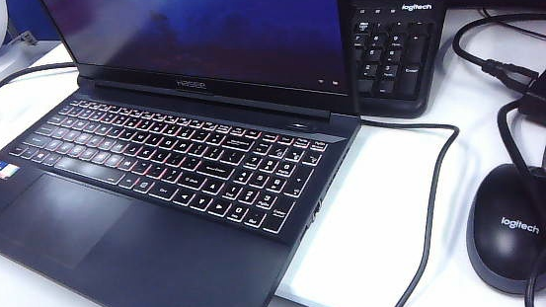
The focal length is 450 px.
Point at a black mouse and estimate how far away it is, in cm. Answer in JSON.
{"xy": [505, 235], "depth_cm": 27.0}
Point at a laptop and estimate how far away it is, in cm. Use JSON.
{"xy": [163, 193], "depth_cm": 38.9}
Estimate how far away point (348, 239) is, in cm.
33.1
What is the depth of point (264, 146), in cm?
40.7
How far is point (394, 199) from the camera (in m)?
0.350
